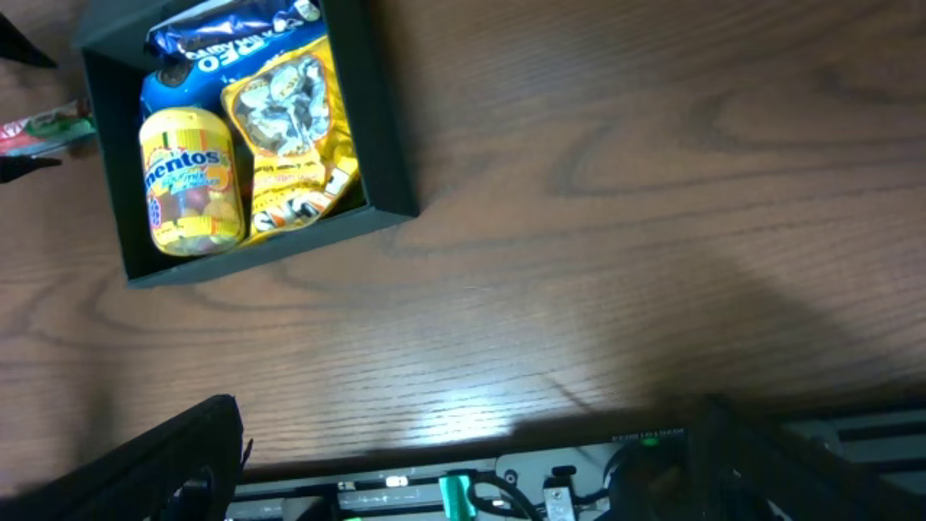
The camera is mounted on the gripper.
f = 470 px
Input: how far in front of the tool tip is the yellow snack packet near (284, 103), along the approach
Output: 26 centimeters
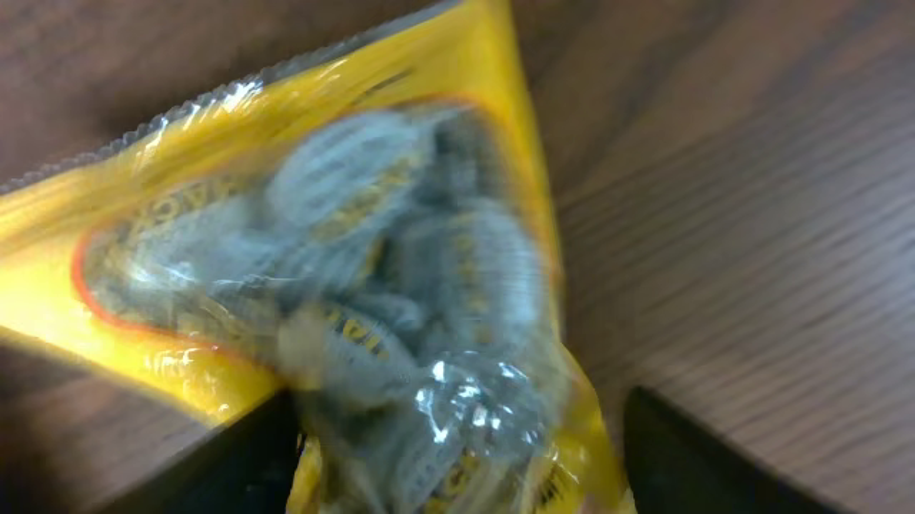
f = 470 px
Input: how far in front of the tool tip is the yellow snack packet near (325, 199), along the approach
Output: 1 centimeter
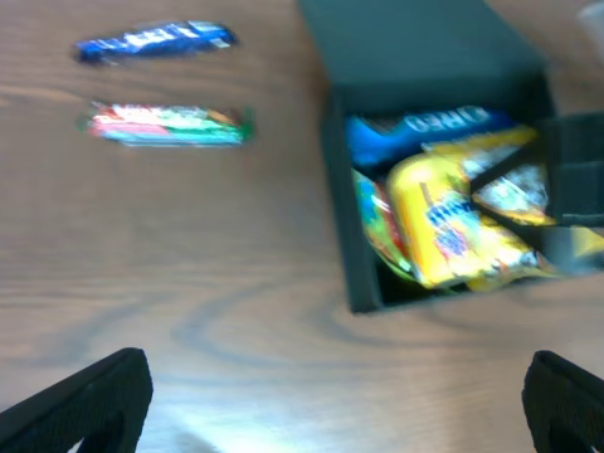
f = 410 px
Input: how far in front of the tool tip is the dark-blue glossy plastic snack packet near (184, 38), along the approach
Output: 33 centimeters
